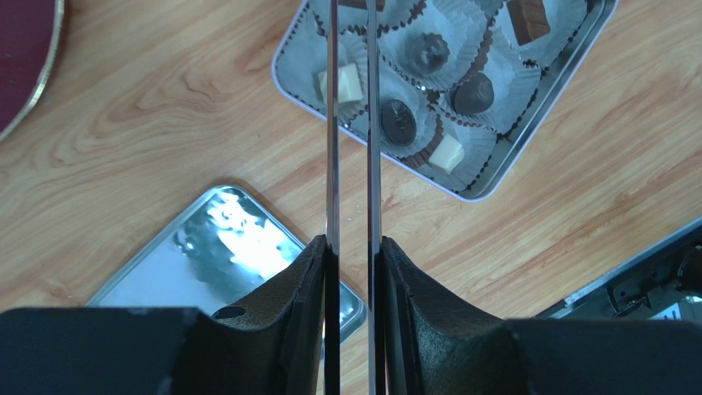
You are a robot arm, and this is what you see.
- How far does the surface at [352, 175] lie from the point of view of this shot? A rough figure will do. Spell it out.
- Thirty-one centimetres.
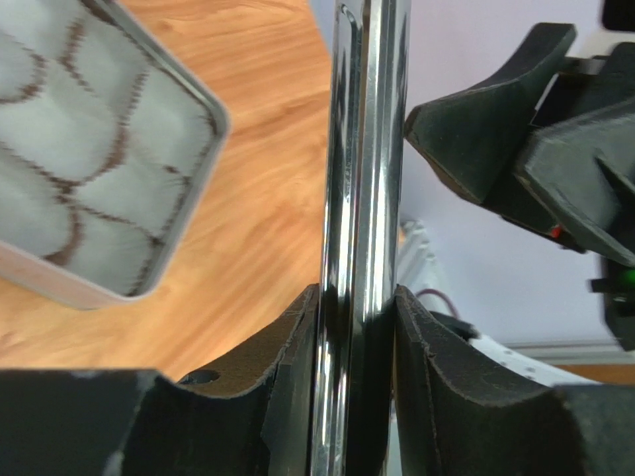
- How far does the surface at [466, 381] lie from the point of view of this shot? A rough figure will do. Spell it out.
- Seven centimetres.
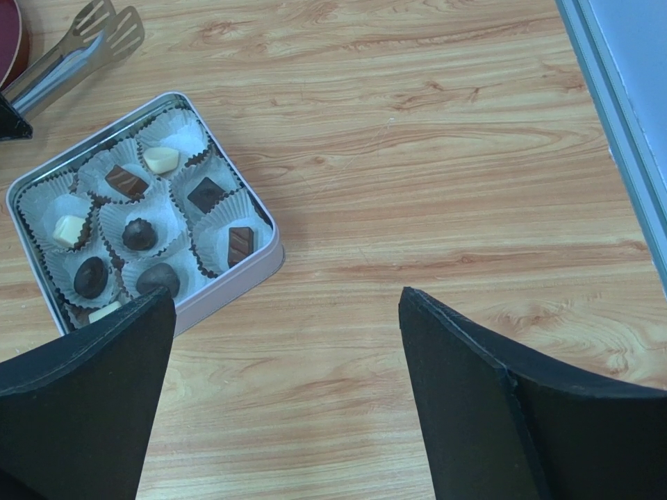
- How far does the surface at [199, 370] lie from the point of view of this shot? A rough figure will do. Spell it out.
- Thirty-six centimetres.
